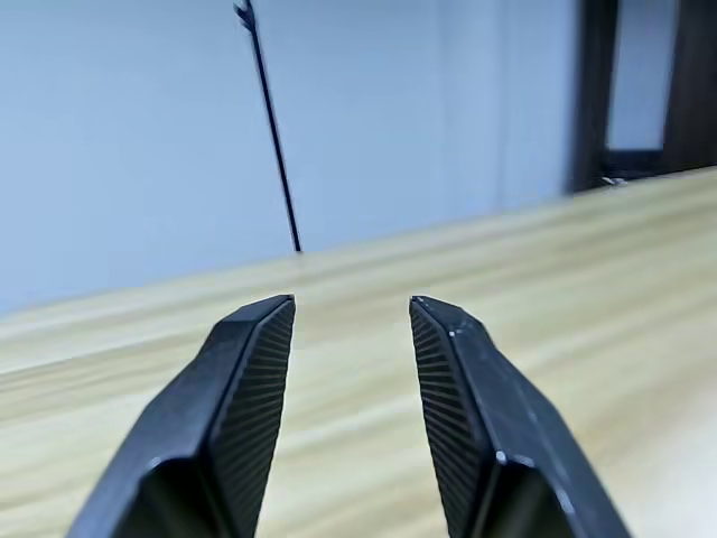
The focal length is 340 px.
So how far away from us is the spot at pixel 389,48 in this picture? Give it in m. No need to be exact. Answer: Around 0.90 meters
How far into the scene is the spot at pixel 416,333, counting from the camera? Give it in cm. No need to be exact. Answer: Around 9 centimeters
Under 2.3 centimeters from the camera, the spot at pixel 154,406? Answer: No
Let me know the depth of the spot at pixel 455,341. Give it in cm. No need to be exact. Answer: Around 7 centimeters
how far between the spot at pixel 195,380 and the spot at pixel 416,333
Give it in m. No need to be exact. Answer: Around 0.06 meters
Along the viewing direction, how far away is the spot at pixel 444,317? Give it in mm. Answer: Around 76 millimeters
